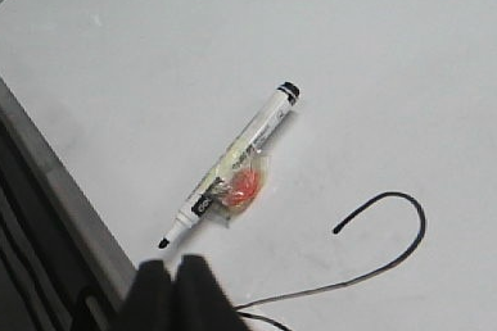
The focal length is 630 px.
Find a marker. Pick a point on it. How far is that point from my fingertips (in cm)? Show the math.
Where the fingertips would meet: at (179, 304), depth ~ 11.7 cm
Marker: at (280, 103), depth ~ 41.8 cm
Forward = object depth - fingertip depth = 41.8 - 11.7 = 30.1 cm
Right of the fingertips ~ 6.9 cm
Down from the fingertips ~ -5.3 cm
Straight-line distance = sqrt(forward**2 + right**2 + down**2) = sqrt(30.1**2 + 6.9**2 + (-5.3)**2) = 31.3 cm
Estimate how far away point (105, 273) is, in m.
0.435
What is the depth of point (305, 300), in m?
0.344
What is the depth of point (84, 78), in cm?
61.6
